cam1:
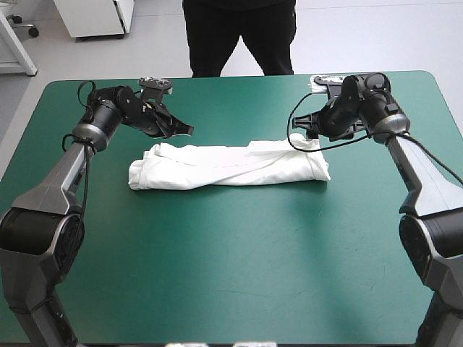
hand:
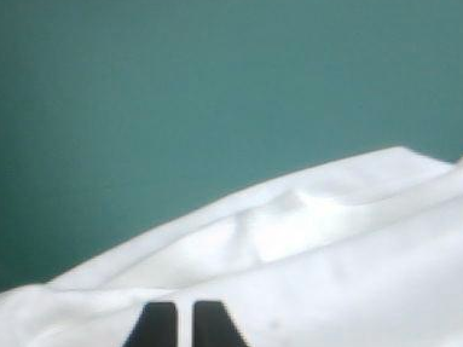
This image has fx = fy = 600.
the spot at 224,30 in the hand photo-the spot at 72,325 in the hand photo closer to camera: the spot at 72,325 in the hand photo
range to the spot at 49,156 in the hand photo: 9 inches
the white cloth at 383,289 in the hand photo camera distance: 9 inches
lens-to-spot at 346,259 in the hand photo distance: 9 inches
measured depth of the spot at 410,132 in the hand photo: 10 inches
